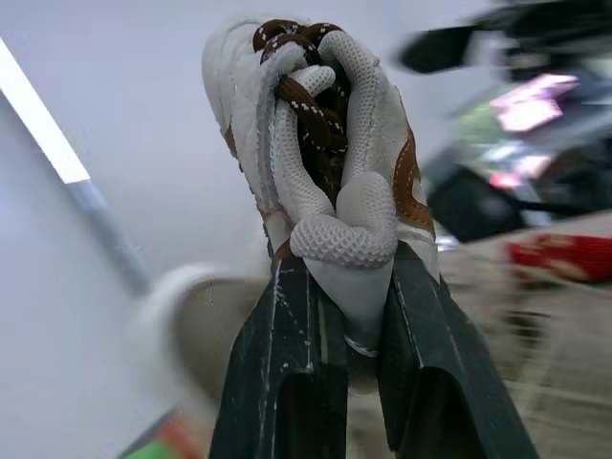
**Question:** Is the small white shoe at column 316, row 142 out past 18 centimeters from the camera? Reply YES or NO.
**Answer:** NO

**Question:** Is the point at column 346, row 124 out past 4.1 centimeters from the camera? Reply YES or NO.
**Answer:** YES

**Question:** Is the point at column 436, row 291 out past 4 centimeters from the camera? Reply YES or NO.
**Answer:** YES

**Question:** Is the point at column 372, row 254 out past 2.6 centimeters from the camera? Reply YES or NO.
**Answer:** YES

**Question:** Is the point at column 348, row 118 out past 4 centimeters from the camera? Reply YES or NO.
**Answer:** YES

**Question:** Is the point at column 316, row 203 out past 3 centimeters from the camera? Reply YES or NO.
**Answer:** YES

